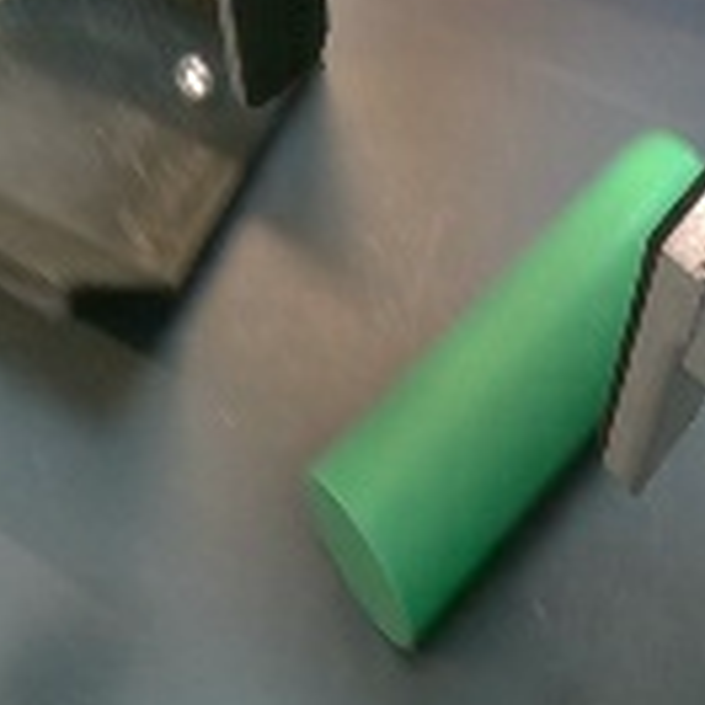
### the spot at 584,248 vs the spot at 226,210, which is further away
When the spot at 584,248 and the spot at 226,210 are compared by camera distance, the farther is the spot at 226,210.

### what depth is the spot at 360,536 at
In this image, the depth of the spot at 360,536 is roughly 15.1 centimeters.

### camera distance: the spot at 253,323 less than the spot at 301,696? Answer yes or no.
no

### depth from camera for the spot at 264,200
The distance from the camera to the spot at 264,200 is 22.7 centimeters.

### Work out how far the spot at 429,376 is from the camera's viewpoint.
In this image, the depth of the spot at 429,376 is roughly 16.4 centimeters.

